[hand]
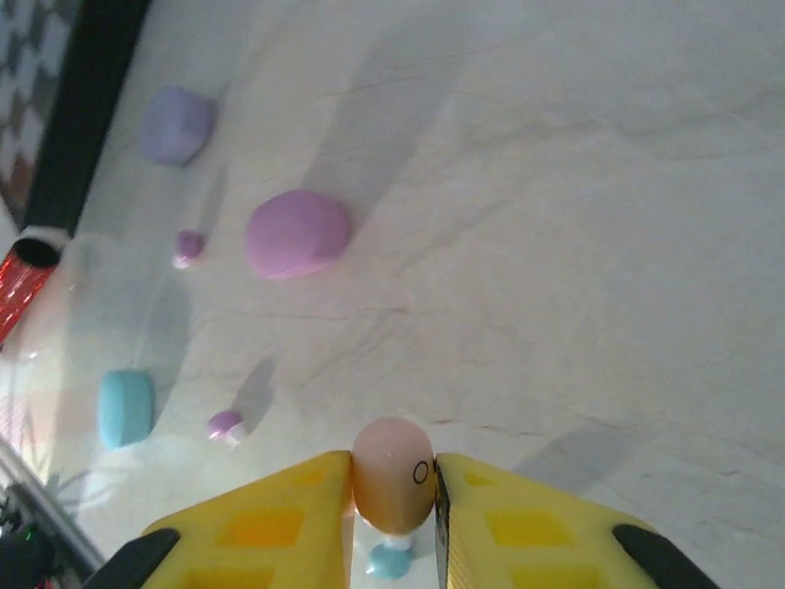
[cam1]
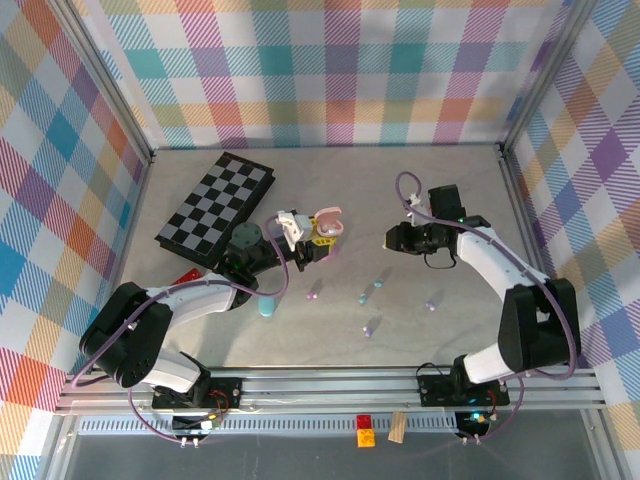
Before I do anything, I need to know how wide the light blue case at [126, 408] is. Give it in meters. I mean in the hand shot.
~0.041 m
